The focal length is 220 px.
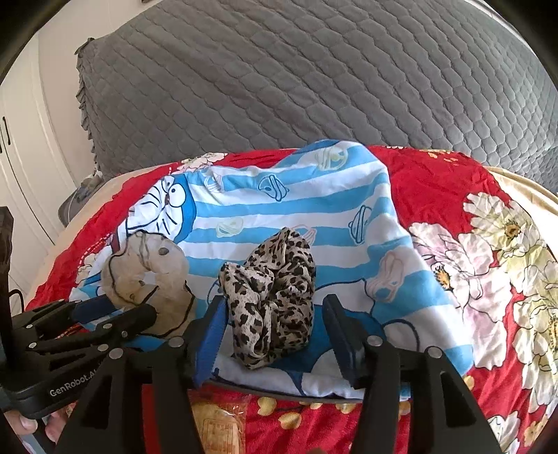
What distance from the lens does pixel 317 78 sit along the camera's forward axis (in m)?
0.339

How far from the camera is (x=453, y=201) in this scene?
197 millimetres

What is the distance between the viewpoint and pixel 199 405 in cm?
9.8

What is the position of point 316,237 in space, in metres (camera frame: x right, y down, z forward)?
(0.037, -0.006, 0.205)

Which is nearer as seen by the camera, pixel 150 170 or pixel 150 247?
pixel 150 247

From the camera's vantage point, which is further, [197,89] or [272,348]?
[197,89]

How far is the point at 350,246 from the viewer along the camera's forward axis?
7.47 inches

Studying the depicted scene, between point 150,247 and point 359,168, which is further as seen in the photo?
point 359,168

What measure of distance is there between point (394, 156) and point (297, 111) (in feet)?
0.743

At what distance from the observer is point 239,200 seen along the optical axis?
0.263 meters

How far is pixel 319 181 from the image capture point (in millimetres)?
218

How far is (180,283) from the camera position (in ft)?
0.507

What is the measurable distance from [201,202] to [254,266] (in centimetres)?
16.5

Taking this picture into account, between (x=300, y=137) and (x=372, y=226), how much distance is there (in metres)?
0.347

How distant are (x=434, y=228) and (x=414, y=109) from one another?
0.342 m

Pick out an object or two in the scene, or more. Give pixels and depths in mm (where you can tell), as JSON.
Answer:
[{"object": "yellowish packet", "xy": [216, 426]}, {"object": "cream scrunchie", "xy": [146, 258], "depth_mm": 154}, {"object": "red floral bedspread", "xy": [436, 185], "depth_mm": 222}, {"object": "leopard-print scrunchie", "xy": [276, 279], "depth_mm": 150}]

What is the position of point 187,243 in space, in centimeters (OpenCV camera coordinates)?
(-10.8, 0.0, 23.7)

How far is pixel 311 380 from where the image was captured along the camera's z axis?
92 millimetres
